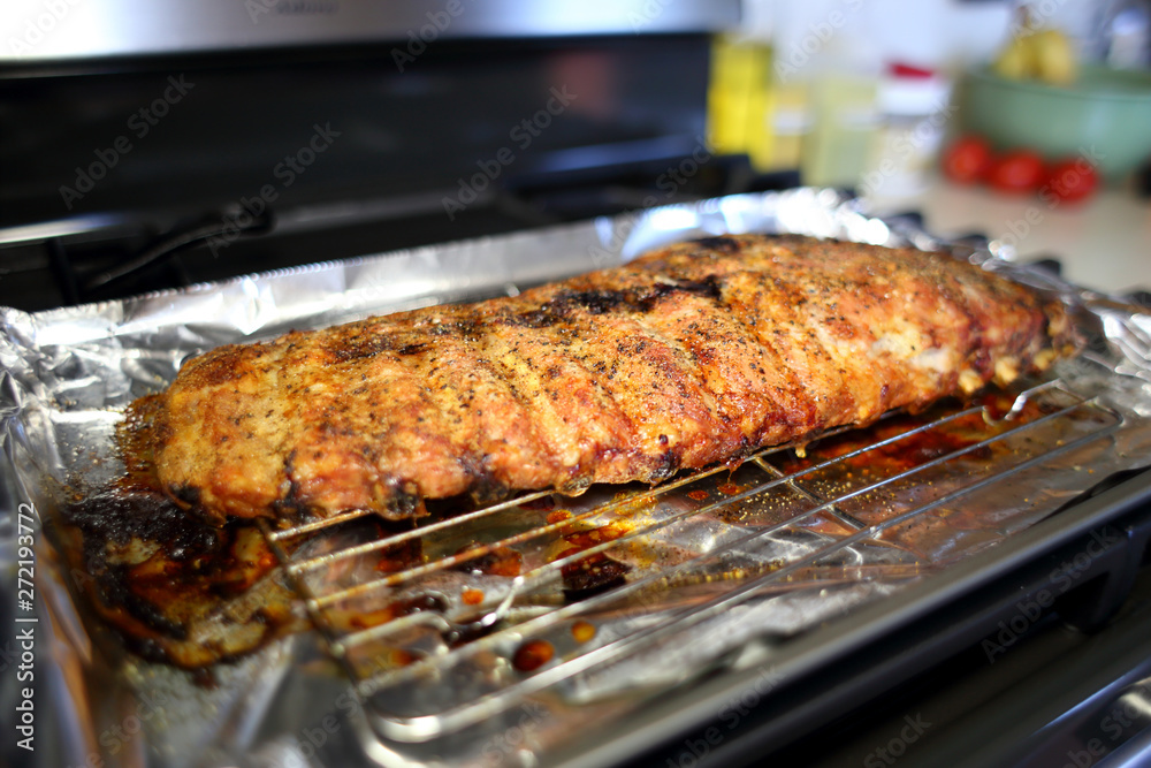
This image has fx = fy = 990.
From where the picture was taken, the rack wire bar at pixel (635,580) is about 0.370 m away.
